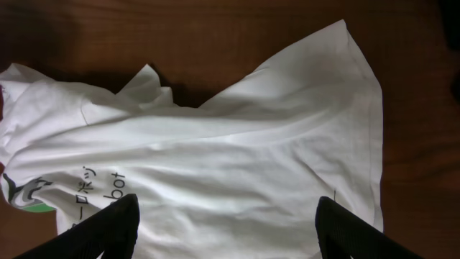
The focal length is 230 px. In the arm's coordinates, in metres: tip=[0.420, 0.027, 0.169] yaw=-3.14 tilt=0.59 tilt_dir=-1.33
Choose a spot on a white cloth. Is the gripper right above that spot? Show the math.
White cloth: at (228, 165)
Where the gripper would land: (251, 181)
Offset right in the image ≈ -0.024 m
Offset up in the image ≈ 0.018 m
Image right, in the arm's axes = (cos(yaw), sin(yaw)) = (cos(-3.14), sin(-3.14)) = (-1.000, -0.002)
Image up, in the arm's axes = (-sin(yaw), cos(yaw)) = (0.002, -1.000)
Move = offset right × image right + offset up × image up = -0.024 × (-1.000, -0.002) + 0.018 × (0.002, -1.000) = (0.024, -0.018) m
New position = tip + move = (0.420, 0.027) + (0.024, -0.018) = (0.444, 0.009) m
Distance to move = √(0.024² + (-0.018)²) = 0.030 m
Lined up (within 0.02 m)? 0.030 ≥ 0.02, so no
